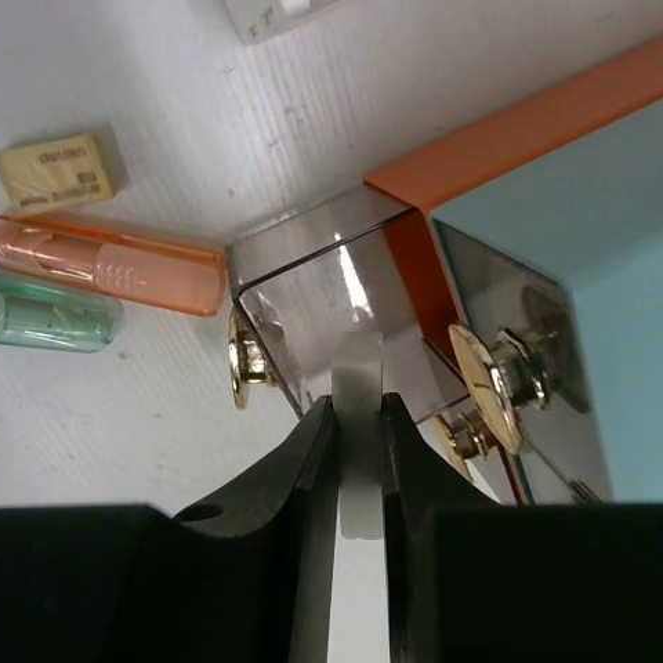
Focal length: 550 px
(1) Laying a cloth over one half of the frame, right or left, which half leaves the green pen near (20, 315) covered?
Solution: Left.
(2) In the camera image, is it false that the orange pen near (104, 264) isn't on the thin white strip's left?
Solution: Yes.
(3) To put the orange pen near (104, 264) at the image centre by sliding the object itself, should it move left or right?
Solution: Right.
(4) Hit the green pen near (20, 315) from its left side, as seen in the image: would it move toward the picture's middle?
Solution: Yes.
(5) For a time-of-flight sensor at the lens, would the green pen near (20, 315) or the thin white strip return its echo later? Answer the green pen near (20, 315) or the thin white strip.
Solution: The green pen.
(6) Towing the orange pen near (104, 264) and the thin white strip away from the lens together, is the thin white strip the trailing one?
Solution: Yes.
